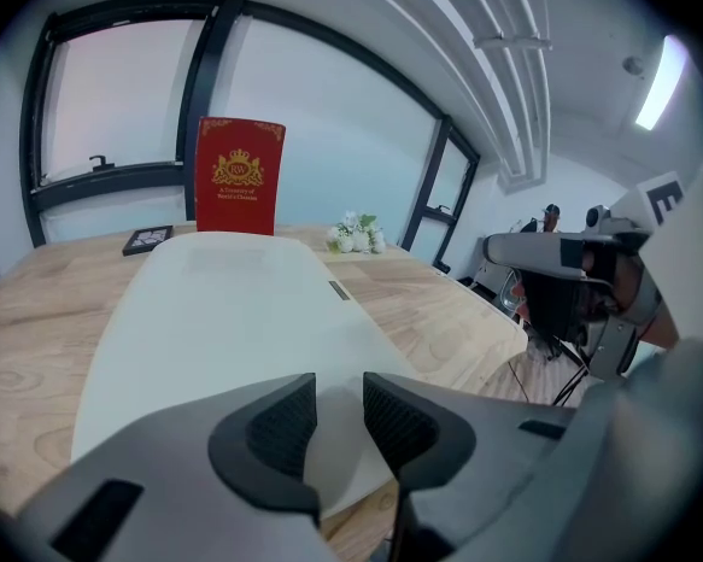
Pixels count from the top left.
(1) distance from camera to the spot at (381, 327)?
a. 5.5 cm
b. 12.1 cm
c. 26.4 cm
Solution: c. 26.4 cm
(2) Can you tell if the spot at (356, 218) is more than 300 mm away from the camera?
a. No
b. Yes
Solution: b. Yes
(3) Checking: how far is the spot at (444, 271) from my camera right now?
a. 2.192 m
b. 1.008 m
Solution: a. 2.192 m
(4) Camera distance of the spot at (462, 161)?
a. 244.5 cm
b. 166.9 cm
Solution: b. 166.9 cm
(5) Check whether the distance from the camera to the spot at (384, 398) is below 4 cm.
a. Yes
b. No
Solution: b. No
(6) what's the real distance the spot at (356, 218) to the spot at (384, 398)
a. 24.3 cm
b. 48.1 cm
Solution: b. 48.1 cm
